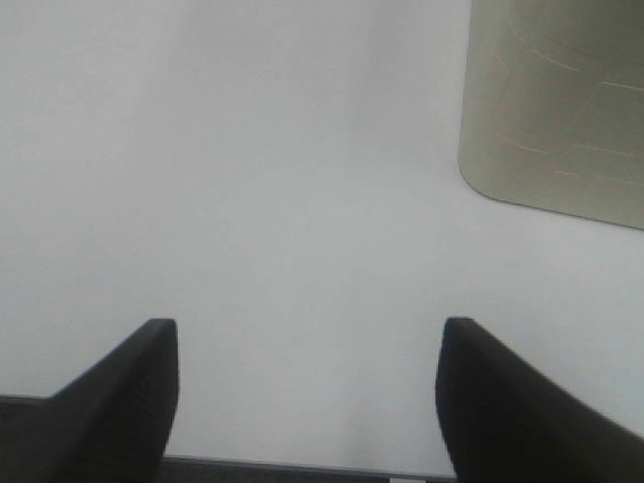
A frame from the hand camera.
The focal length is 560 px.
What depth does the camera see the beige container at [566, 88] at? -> Relative to the camera, the beige container at [566, 88] sits at a depth of 28.6 cm.
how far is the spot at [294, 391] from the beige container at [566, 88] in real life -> From the beige container at [566, 88] to the spot at [294, 391] it is 21.8 cm.
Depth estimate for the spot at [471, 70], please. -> The distance between the lens and the spot at [471, 70] is 43.7 cm.
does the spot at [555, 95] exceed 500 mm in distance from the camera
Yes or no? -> no
